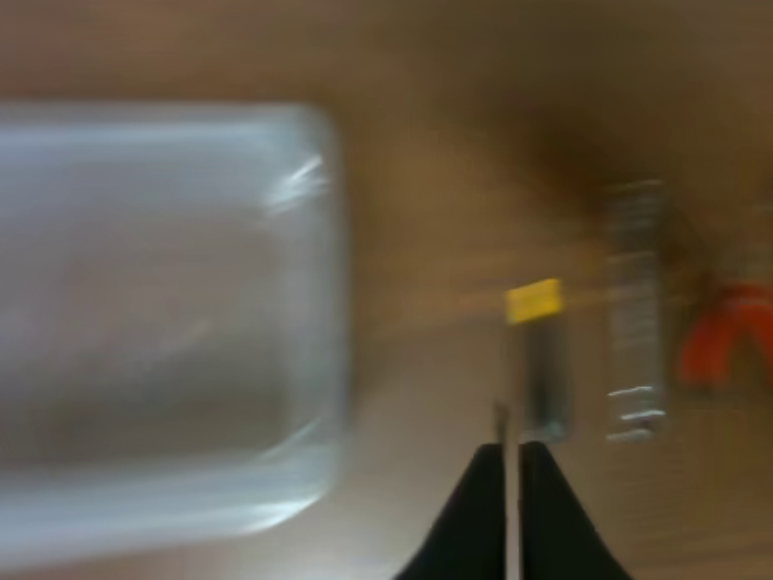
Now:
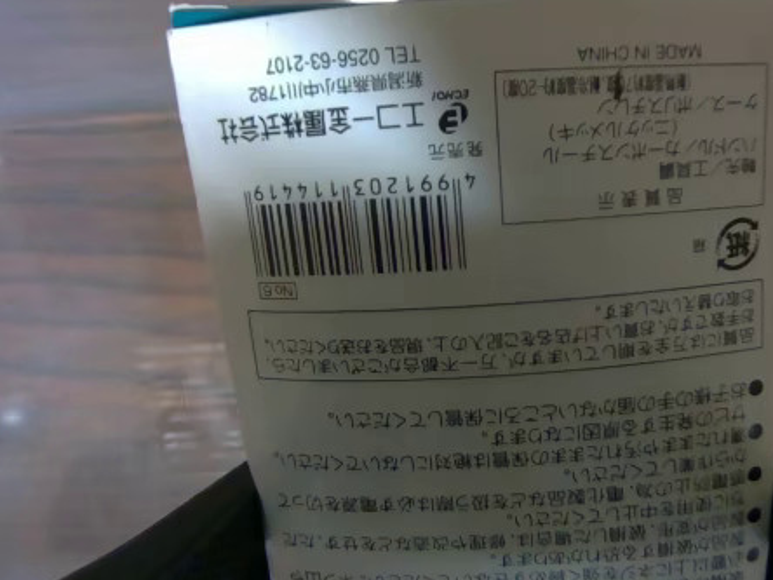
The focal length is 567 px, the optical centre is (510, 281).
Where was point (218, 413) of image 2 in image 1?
[48, 384]
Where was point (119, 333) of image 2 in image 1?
out of view
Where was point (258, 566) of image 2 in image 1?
on the gripper
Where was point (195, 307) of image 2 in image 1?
[43, 333]
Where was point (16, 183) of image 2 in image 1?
out of view
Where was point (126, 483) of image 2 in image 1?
out of view
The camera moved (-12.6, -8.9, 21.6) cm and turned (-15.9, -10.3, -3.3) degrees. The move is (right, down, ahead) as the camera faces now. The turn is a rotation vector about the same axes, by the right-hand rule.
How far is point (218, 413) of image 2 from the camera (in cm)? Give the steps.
Match in image 1: (48, 384)
Lens distortion: small
Corrected for the turn = (48, 384) rotated by (15.9, 10.3, 3.3) degrees = (199, 201)
Parallax in y = 201 − 413 = -212 px
Pixels from centre = 201 − 281 = -80 px
Depth = (focal length × move down − pixels from centre × move ahead) ÷ parallax = (567 × (-8.9) − (-80) × 21.6) ÷ (-212) = (-5046.3 − (-1728)) ÷ (-212) = -3318.3 ÷ (-212) = 15.7 cm
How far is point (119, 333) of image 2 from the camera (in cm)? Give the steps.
Match in image 1: out of view, so can't triangulate
Estimated depth ≈ 15.9 cm
